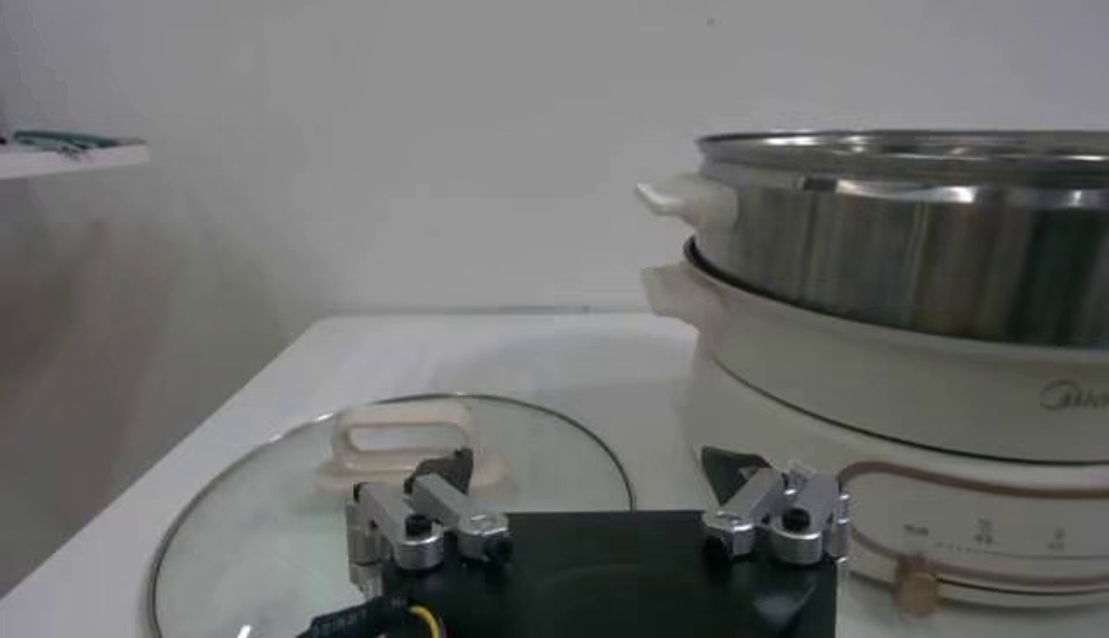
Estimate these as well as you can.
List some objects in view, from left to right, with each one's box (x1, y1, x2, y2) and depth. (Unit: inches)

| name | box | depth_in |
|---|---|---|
| green object | [12, 130, 121, 153] | 18.5 |
| glass pot lid | [147, 395, 634, 638] | 13.2 |
| stainless steel steamer pot | [638, 130, 1109, 348] | 8.8 |
| white electric cooker | [638, 132, 1109, 615] | 9.6 |

